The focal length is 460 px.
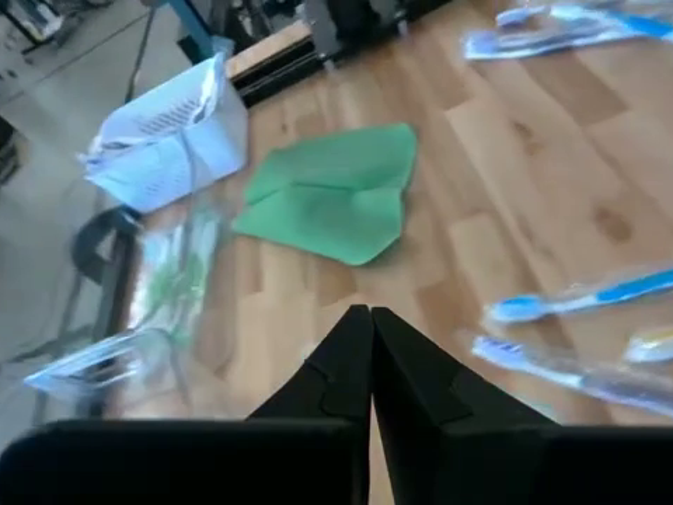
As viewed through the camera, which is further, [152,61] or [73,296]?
[152,61]

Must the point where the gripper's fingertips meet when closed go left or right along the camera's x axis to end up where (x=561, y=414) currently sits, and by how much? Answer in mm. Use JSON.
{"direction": "right", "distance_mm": 127}

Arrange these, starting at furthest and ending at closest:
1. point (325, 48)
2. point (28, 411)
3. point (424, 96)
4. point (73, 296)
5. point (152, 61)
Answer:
point (152, 61) > point (73, 296) > point (28, 411) > point (325, 48) > point (424, 96)

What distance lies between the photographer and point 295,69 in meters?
0.628

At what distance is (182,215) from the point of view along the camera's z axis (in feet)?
1.827

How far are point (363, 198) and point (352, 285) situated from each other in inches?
3.65

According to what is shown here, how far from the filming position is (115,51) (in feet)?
13.109

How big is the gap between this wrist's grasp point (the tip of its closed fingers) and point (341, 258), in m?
0.295

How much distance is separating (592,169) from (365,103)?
27.0 cm

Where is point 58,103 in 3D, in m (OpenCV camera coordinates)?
(-2.401, -1.288, 3.850)

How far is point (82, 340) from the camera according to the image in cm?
184.5

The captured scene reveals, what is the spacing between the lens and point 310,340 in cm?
38.0

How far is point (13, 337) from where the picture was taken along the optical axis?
7.003 ft

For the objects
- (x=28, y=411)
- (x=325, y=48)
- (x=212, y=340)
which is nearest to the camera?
(x=212, y=340)

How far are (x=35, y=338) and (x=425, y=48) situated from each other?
2212mm

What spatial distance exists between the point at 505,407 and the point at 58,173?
358.4 cm

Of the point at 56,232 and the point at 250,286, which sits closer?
the point at 250,286

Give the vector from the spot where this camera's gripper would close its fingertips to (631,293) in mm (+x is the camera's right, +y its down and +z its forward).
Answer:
(180, 7, 181)

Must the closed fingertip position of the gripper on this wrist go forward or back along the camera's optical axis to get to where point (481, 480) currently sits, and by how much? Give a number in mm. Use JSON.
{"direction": "back", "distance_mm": 62}

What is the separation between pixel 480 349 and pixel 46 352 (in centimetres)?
218.0

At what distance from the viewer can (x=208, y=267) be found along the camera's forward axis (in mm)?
474

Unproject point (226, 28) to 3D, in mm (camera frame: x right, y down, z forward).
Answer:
(-473, -960, 1938)

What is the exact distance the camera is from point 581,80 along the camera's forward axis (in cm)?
41.6

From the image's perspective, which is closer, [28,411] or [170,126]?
[170,126]

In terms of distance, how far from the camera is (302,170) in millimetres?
493

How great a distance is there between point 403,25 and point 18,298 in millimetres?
2521

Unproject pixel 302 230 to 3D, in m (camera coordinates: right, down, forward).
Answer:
(-0.033, -0.021, 0.435)
